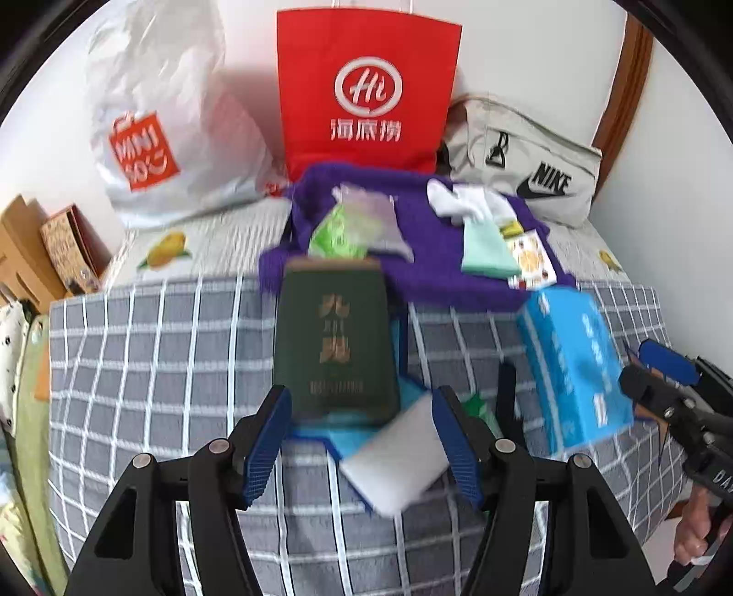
<question>Give me the direct distance from the dark green box located at (337, 339) to the blue box located at (573, 367). (Unit: cm)</question>
<answer>19.8 cm</answer>
<question>What's the as-the-crow-flies distance from the grey Nike bag located at (527, 165) to the white sock located at (463, 204), in cm?</question>
<answer>19.6 cm</answer>
<question>Let me know the depth of the grey Nike bag located at (527, 165). (Unit: cm)</question>
<answer>34.1 cm</answer>
<question>Where along the depth axis is the grey checked blanket located at (151, 367), counting from the camera, in cm?</question>
<answer>21.0 cm</answer>
<question>How much distance separates the camera from the purple fuzzy garment located at (426, 275), in cm?</question>
<answer>24.8 cm</answer>
